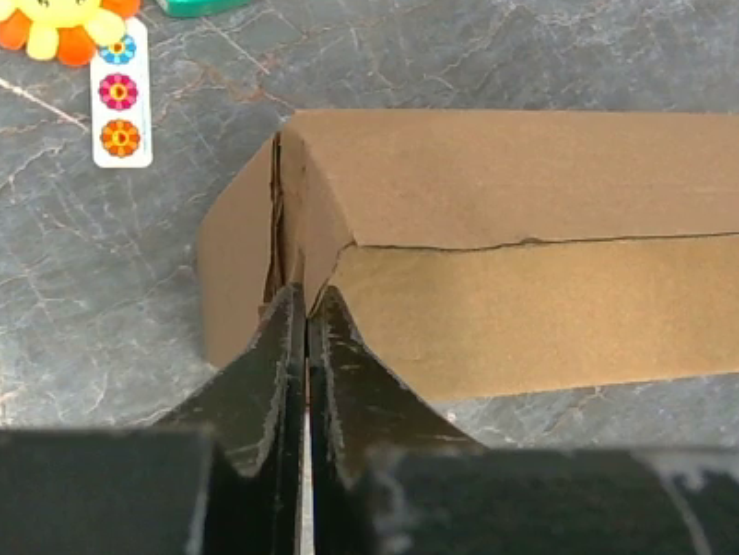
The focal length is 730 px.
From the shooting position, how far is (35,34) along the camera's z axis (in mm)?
295

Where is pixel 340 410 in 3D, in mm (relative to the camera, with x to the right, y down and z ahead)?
(-4, 16, 87)

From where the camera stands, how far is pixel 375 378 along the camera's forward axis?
0.099 m

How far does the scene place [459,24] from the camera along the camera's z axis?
376 millimetres

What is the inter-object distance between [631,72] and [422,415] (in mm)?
377

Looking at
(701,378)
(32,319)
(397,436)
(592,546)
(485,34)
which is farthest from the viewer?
(701,378)

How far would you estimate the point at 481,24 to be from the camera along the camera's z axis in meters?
0.380

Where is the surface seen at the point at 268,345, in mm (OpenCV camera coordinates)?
(-15, 10, 110)

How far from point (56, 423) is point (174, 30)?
7.26 inches

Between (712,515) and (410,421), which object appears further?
(410,421)

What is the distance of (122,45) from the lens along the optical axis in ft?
1.037

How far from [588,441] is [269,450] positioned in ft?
1.122

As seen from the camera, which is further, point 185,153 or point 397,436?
point 185,153

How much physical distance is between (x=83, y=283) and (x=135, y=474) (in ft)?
0.978

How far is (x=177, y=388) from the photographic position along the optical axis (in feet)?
1.048

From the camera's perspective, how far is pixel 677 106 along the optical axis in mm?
418

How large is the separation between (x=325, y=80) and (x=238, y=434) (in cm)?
29.4

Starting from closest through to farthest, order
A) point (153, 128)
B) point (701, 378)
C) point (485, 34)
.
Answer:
1. point (153, 128)
2. point (485, 34)
3. point (701, 378)

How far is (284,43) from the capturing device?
0.344 metres

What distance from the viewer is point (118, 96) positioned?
314 millimetres

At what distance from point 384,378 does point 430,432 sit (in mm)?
18

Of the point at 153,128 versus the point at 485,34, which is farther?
the point at 485,34

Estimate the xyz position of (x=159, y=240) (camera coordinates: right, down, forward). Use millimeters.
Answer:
(-95, -17, 320)
